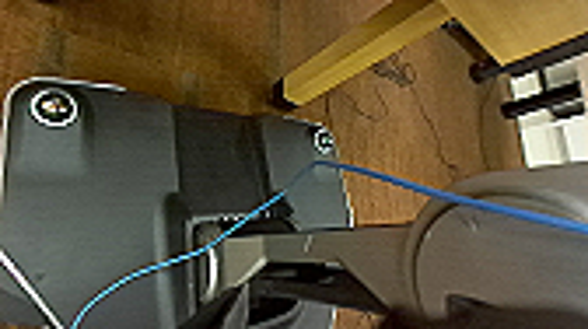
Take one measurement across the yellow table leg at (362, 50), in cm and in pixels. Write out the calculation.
True size ≈ 9.7 cm
Edges: (351, 30), (370, 63)
Apparent size = √((370 − 351)² + (63 − 30)²) = 38 px
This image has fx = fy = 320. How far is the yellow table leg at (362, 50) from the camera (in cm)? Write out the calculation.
Distance from the camera = focal length × true size ÷ apparent size = 320 × 9.7 ÷ 38 = 81.7 cm
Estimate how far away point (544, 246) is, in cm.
16.0
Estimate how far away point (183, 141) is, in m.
0.60
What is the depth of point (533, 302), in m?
0.17
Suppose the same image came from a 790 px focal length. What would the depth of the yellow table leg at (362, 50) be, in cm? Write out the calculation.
Distance from the camera = focal length × true size ÷ apparent size = 790 × 9.7 ÷ 38 = 201.7 cm
